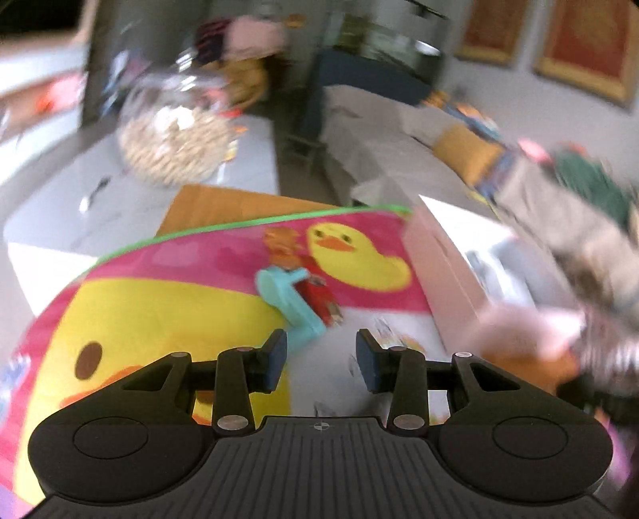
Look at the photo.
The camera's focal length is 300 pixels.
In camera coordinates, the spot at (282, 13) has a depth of 391.7 centimeters.
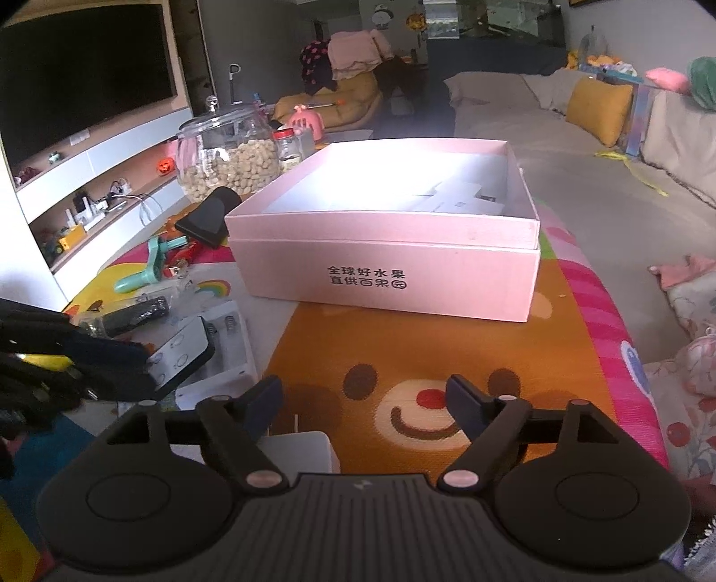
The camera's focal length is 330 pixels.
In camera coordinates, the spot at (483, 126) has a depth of 112.6 centimeters.
